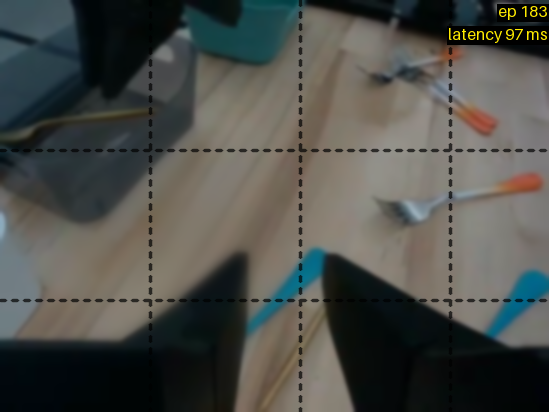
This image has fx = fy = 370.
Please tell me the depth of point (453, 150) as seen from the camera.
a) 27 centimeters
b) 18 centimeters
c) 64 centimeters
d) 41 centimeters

d) 41 centimeters

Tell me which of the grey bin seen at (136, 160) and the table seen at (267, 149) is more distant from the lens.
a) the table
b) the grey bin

a) the table

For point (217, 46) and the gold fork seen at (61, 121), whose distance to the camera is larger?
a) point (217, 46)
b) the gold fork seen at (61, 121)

a) point (217, 46)

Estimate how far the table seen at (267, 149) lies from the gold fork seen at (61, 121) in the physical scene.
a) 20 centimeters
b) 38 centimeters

a) 20 centimeters

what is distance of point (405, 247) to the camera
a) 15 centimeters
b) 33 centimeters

b) 33 centimeters

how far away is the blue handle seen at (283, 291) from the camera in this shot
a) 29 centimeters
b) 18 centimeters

a) 29 centimeters

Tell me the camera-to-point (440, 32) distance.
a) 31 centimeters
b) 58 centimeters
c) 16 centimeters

b) 58 centimeters

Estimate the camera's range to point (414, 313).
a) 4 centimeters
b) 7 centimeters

b) 7 centimeters

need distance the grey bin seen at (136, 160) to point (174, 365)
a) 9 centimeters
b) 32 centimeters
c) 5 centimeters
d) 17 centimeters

b) 32 centimeters

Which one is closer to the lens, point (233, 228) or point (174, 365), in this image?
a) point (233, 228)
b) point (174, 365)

b) point (174, 365)

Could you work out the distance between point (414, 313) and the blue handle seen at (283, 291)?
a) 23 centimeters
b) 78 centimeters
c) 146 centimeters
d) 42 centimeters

a) 23 centimeters

